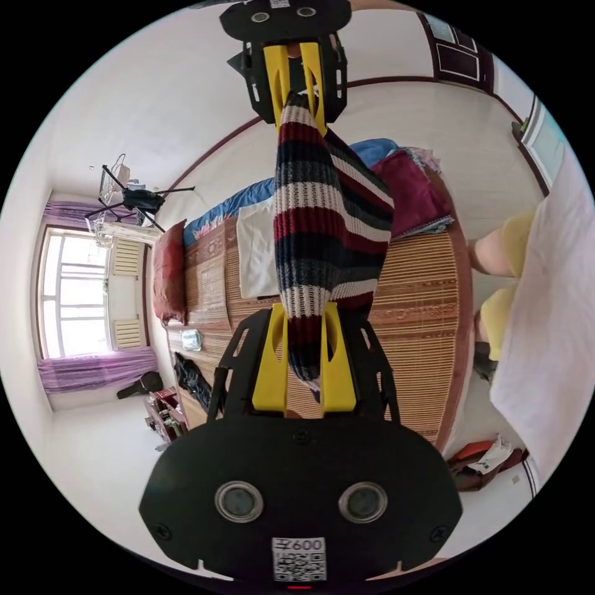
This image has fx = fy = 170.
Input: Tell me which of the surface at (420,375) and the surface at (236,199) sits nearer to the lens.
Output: The surface at (420,375)
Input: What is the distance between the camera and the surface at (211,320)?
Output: 82.9 cm
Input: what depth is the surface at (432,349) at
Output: 42.8 cm
